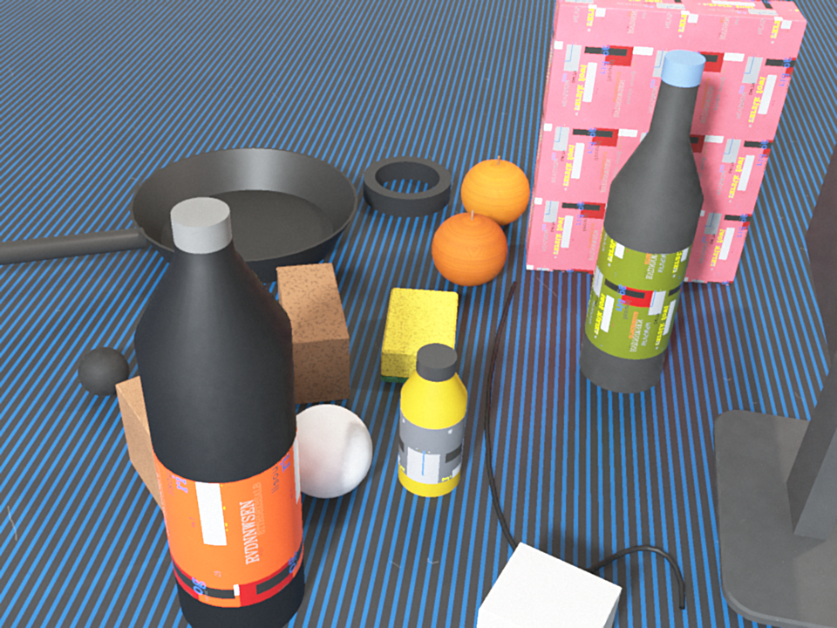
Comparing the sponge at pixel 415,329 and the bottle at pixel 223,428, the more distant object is the sponge.
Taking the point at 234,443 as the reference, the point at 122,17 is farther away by 102.6cm.
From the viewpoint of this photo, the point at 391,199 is 109.1cm away.
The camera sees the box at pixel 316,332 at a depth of 81.4cm.
